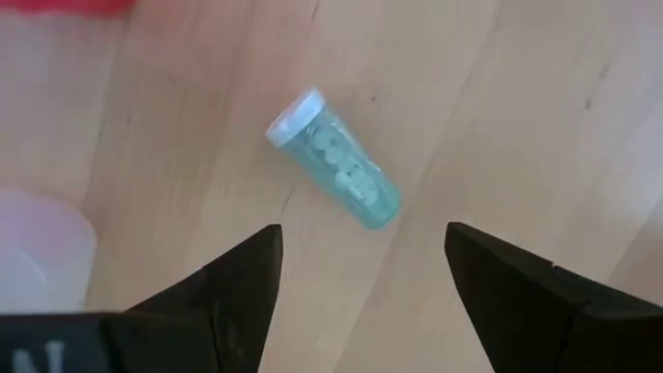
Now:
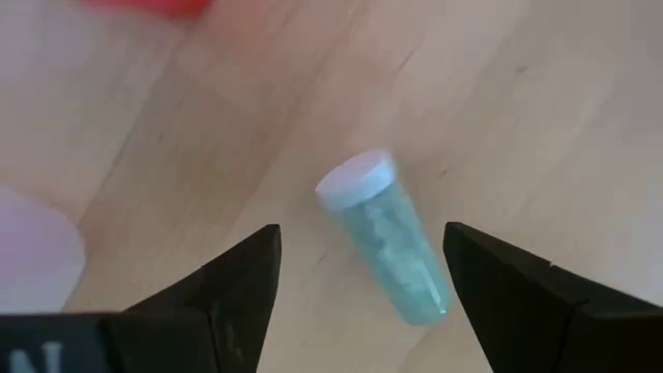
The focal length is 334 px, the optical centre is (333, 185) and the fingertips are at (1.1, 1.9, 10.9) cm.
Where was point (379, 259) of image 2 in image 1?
[336, 183]
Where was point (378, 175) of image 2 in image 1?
[310, 104]
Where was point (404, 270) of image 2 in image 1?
[360, 187]
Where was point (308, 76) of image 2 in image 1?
[237, 38]
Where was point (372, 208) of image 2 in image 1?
[320, 140]
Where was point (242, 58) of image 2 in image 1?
[178, 38]
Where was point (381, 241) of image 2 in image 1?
[335, 167]
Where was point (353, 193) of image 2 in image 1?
[293, 125]
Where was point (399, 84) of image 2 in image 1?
[317, 29]
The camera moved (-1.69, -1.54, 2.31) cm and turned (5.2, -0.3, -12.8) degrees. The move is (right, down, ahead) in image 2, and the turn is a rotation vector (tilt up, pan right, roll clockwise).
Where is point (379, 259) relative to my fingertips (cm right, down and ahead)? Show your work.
Same point in image 1: (336, 183)
Lens distortion: small
Corrected for the turn = (336, 183) rotated by (-5.2, 0.3, 12.8) degrees = (335, 214)
Parallax in y = 214 - 259 = -45 px
Pixels from centre = 214 - 185 = 29 px
Depth = (focal length * move down - pixels from centre * move ahead) / parallax = (334 * (-1.54) - 29 * 2.31) / (-45) = (-514.36 - 66.99) / (-45) = -581.35 / (-45) = 12.9 cm
Right of the camera = (x - centre x) * depth / focal length = (379 - 333) * 12.9 / 334 = 1.8 cm
Down from the camera = (y - centre y) * depth / focal length = (259 - 185) * 12.9 / 334 = 2.9 cm
From the fingertips = (right, down, depth) - fingertips = (1.8, 2.9, 12.9) - (1.1, 1.9, 10.9) = (0.7, 1.0, 2.0) cm
Would closing now pinch that exact spot? no
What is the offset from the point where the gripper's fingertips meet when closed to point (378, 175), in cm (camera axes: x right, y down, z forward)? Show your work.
Same point in image 1: (310, 104)
Lens distortion: small
Corrected for the turn = (310, 104) rotated by (-5.2, 0.3, 12.8) degrees = (327, 132)
Parallax in x = 327 - 378 = -51 px
Pixels from centre = 327 - 333 = -6 px
Depth = (focal length * move right - pixels from centre * move ahead) / parallax = (334 * (-1.69) - (-6) * 2.31) / (-51) = (-564.46 - (-13.86)) / (-51) = -550.6 / (-51) = 10.8 cm
Right of the camera = (x - centre x) * depth / focal length = (378 - 333) * 10.8 / 334 = 1.5 cm
Down from the camera = (y - centre y) * depth / focal length = (175 - 185) * 10.8 / 334 = -0.3 cm
From the fingertips = (right, down, depth) - fingertips = (1.5, -0.3, 10.8) - (1.1, 1.9, 10.9) = (0.4, -2.2, -0.1) cm
Would closing now pinch that exact spot? no
